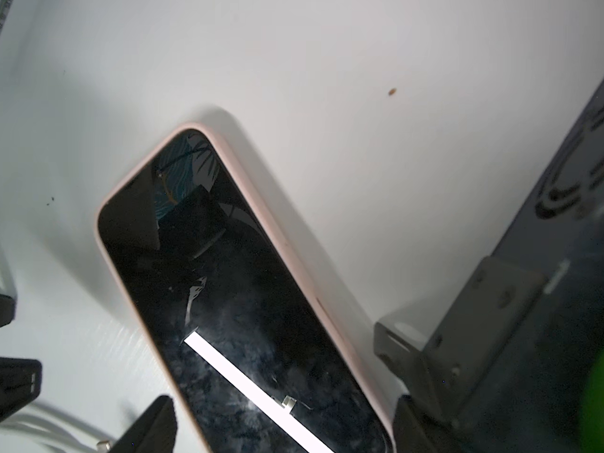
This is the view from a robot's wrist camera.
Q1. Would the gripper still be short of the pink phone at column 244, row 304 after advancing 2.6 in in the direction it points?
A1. Nope.

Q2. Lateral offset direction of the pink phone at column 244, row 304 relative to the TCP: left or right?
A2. left

